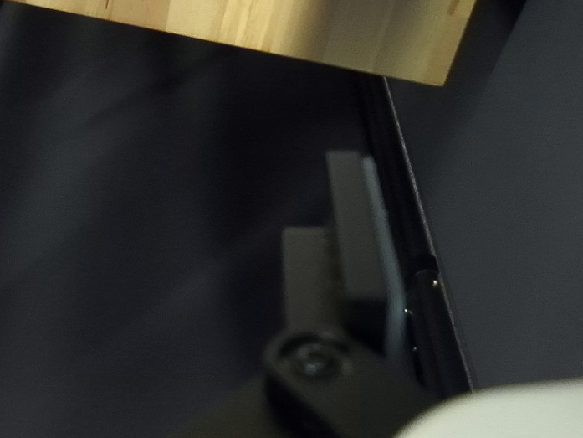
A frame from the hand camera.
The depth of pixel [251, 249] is 85.8 cm.
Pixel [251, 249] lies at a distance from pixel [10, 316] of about 23.4 cm.
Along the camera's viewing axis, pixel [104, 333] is 75.7 cm out.
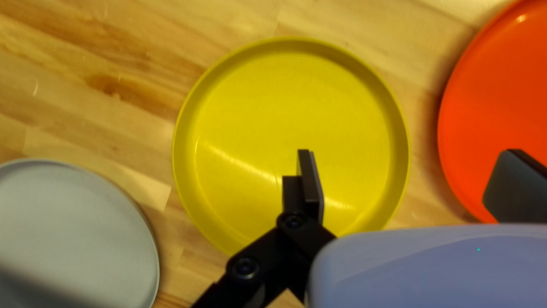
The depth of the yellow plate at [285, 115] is 34.2 cm.
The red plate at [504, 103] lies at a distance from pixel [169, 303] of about 45.3 cm.
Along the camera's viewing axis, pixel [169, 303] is 41.5 cm out.
